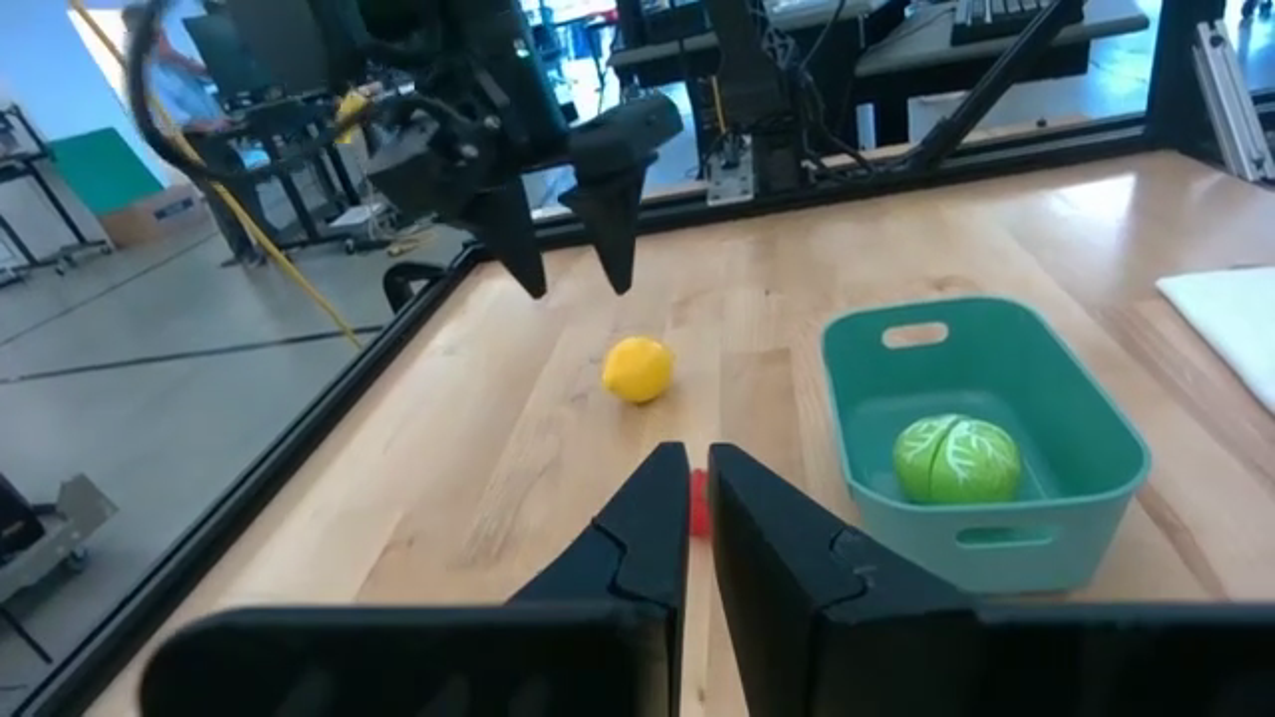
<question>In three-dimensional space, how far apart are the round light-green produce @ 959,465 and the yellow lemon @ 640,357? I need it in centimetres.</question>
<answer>Best guess: 20.2 cm.</answer>
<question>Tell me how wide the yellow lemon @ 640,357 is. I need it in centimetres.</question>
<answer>About 4.3 cm across.</answer>
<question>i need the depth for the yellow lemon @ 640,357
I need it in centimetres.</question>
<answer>Estimated at 40.9 cm.</answer>
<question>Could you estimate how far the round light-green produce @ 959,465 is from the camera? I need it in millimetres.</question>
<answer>Estimated at 263 mm.</answer>
